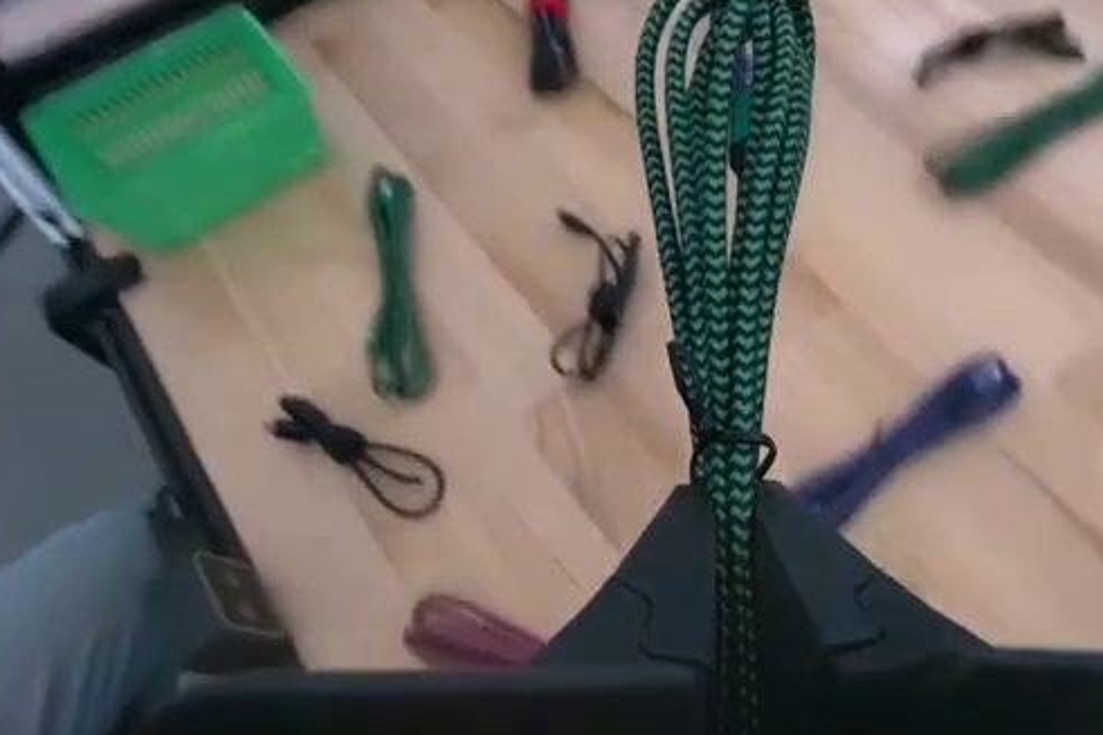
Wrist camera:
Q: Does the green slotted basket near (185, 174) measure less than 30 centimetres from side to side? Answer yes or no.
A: Yes.
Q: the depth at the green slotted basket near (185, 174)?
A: I'd estimate 0.430 metres.
